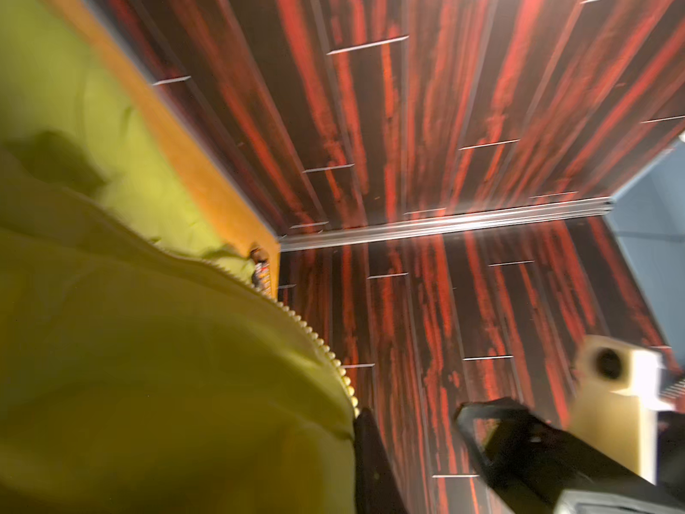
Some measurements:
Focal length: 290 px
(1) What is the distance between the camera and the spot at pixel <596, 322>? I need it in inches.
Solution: around 26.7 inches
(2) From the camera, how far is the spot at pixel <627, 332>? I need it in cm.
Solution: around 65.7 centimeters
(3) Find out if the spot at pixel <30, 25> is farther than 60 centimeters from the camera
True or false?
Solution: false
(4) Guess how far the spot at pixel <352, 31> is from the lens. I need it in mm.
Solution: around 394 millimeters
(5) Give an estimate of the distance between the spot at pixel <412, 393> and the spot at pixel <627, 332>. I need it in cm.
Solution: around 52.2 centimeters
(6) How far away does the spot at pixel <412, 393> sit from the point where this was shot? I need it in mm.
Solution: around 696 millimeters
